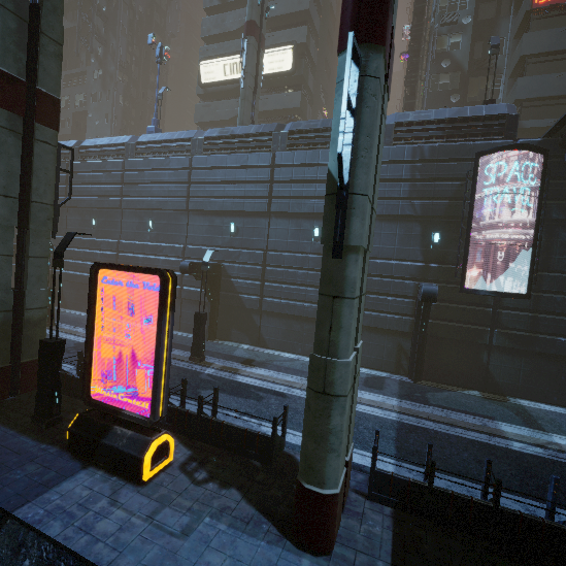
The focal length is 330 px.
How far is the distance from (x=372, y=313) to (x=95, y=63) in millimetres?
50590

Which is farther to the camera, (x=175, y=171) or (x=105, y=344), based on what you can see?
(x=175, y=171)

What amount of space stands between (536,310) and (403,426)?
9.04 meters

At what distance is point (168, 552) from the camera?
5.84 metres

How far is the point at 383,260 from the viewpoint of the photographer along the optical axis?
58.6 feet

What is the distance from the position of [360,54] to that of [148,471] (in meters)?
9.31

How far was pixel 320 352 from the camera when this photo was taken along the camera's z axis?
6122 mm

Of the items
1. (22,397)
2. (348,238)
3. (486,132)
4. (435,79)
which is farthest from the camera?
(435,79)

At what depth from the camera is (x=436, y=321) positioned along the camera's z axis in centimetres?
1707

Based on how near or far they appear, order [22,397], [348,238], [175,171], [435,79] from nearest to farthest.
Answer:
1. [348,238]
2. [22,397]
3. [175,171]
4. [435,79]

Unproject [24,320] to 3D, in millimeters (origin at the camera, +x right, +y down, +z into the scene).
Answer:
(-8656, 1235, 10562)

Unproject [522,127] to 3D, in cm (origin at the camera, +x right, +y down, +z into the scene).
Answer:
(1656, -1086, 2375)

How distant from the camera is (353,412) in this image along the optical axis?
7.37 m

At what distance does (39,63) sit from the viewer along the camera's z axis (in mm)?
10097

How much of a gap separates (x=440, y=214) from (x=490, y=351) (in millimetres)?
7011

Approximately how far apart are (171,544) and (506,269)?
1722 cm

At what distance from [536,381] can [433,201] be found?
959 centimetres

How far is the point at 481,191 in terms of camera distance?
16217 mm

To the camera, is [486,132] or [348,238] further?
[486,132]

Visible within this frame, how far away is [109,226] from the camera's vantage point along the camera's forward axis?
24485 millimetres

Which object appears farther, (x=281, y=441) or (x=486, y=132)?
(x=486, y=132)

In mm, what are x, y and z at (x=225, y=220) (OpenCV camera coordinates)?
(-3789, -4089, 21123)

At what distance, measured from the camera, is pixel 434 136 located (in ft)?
56.9
